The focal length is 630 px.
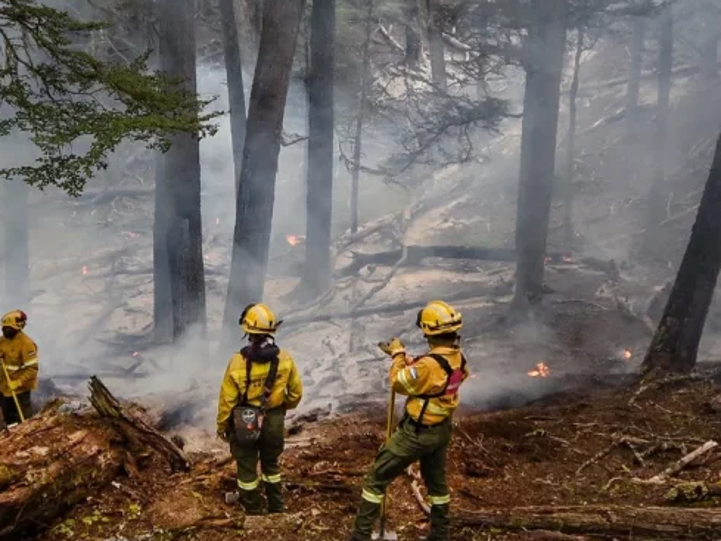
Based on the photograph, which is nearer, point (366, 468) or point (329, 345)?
point (366, 468)

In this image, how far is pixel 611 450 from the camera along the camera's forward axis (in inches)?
290

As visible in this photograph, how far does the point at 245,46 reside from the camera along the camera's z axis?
23.3 metres

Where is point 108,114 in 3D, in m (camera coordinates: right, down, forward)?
(-2.68, -1.67, 6.89)

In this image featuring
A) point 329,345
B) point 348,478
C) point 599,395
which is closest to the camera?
point 348,478

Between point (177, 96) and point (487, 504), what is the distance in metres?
5.63

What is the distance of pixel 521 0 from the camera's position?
16.3 metres

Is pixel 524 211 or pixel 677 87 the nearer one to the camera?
pixel 524 211

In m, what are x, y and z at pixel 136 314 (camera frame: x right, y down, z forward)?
(-6.58, 1.30, 19.06)

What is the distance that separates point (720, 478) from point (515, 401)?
4.23 meters

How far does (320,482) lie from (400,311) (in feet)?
34.5

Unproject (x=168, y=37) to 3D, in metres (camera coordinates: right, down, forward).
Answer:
(-3.74, -4.56, 12.57)

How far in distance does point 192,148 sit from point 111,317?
8.24 metres

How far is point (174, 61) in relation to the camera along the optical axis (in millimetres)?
12553

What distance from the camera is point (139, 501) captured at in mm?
5949

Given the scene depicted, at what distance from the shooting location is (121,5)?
13931mm

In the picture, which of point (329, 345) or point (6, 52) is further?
point (329, 345)

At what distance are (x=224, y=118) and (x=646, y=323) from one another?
23.5 meters

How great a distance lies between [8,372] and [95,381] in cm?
253

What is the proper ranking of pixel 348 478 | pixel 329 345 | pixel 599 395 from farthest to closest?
pixel 329 345
pixel 599 395
pixel 348 478

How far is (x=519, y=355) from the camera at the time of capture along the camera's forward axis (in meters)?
13.6

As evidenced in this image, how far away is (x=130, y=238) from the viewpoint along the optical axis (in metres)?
26.5

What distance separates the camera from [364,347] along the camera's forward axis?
14521 mm
